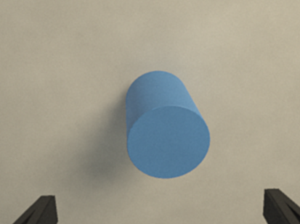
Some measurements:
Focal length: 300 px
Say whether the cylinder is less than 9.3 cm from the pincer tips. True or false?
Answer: True.
